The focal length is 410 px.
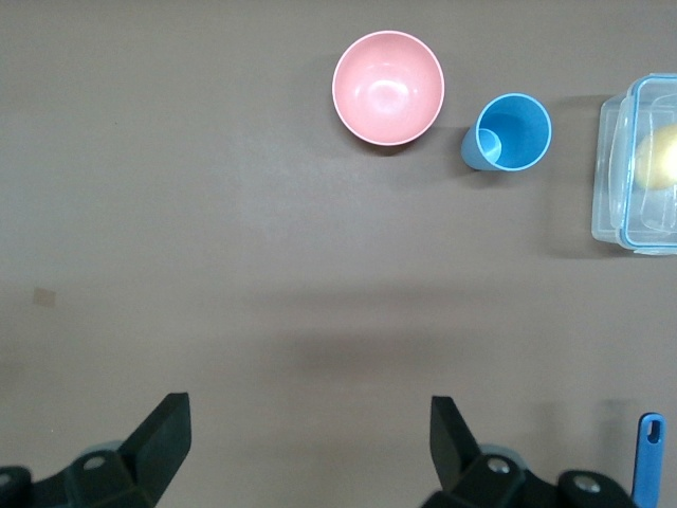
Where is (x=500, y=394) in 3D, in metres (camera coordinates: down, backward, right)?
(0.195, -0.574, 0.225)

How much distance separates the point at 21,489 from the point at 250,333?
476 millimetres

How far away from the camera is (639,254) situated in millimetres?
558

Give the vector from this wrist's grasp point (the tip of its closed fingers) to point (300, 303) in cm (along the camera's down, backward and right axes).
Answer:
(0.6, -40.2, -4.5)

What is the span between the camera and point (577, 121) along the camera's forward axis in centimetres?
54.4

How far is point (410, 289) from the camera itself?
1.848ft

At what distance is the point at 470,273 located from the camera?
561mm

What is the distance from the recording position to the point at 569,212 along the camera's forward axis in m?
0.554

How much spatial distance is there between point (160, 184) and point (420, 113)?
357 millimetres

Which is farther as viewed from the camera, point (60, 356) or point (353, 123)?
point (60, 356)

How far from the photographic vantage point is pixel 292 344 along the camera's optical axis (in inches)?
22.45

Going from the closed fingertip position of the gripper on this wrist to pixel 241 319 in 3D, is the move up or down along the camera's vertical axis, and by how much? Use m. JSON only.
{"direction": "down", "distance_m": 0.028}

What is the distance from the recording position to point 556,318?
22.26 inches

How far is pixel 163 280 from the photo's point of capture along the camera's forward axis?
56.4cm

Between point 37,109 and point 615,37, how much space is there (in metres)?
0.776

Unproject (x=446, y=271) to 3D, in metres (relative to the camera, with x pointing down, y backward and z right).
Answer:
(0.022, -0.561, 0.145)

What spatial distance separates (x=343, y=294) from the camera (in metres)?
0.564

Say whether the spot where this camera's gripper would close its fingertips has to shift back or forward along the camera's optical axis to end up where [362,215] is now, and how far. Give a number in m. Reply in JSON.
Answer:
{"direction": "forward", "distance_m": 0.392}

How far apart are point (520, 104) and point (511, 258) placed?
0.679 feet

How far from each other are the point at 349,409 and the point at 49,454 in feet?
1.440

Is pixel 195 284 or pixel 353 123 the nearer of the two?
pixel 353 123

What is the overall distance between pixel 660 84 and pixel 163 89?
61.2 centimetres

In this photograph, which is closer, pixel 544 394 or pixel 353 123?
pixel 353 123

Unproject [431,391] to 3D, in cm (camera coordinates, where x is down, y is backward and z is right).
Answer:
(19.0, -57.4, 12.6)

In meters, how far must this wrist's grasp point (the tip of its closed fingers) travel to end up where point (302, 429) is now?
0.458
